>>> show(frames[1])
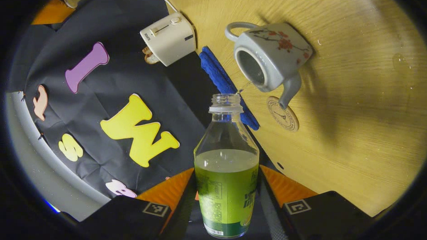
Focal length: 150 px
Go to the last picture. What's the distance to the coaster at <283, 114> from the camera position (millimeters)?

254 mm

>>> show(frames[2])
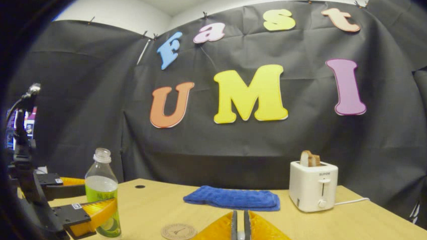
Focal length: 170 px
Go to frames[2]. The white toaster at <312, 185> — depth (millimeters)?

361 mm

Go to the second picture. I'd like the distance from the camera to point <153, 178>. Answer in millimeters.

912 mm

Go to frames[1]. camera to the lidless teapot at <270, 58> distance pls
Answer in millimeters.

86 mm

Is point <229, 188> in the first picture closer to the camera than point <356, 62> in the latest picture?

yes

